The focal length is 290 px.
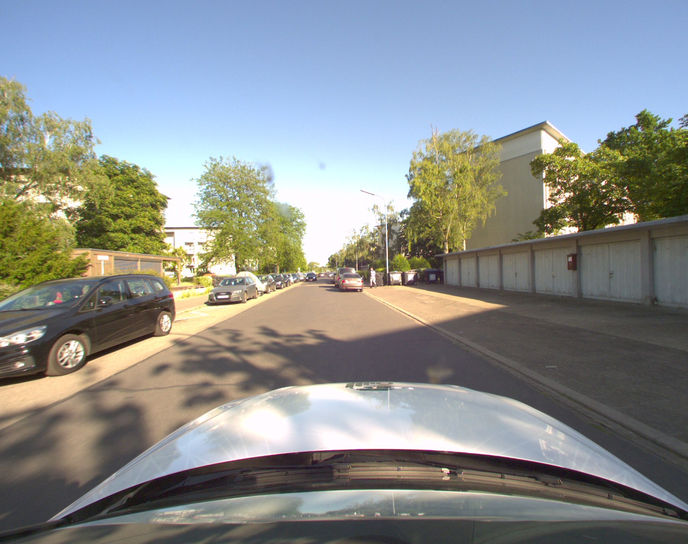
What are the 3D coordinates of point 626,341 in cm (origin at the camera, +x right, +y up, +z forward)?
(546, -132, 522)

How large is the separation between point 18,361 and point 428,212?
1134 inches

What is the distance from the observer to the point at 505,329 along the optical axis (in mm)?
6981

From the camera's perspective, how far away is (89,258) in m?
18.9

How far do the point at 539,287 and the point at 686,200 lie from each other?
29.1 ft

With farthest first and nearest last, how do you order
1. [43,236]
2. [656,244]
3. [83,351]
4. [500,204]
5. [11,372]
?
[500,204] > [43,236] > [656,244] > [83,351] > [11,372]

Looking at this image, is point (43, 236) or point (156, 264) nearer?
point (43, 236)

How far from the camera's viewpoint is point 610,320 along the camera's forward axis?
24.2 ft

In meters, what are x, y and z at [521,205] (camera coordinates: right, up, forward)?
(20.04, 7.33, 31.30)

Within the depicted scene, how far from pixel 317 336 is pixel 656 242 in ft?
37.9

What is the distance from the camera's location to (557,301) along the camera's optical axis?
459 inches

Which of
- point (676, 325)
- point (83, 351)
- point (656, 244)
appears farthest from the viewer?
point (656, 244)

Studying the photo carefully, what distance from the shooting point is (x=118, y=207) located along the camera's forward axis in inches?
1193

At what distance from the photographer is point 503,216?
3301 cm

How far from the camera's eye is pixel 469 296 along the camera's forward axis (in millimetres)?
15293

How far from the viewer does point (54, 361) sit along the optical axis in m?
4.95

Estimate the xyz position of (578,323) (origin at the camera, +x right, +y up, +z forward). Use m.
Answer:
(6.02, -1.30, 7.03)

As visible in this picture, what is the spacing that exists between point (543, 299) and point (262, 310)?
12.2 metres

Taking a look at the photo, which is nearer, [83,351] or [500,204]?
[83,351]

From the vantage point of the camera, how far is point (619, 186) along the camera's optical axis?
16.2 meters

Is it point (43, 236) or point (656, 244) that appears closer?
point (656, 244)

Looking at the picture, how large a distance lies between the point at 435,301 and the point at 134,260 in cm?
2215

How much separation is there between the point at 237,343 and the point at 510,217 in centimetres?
3444
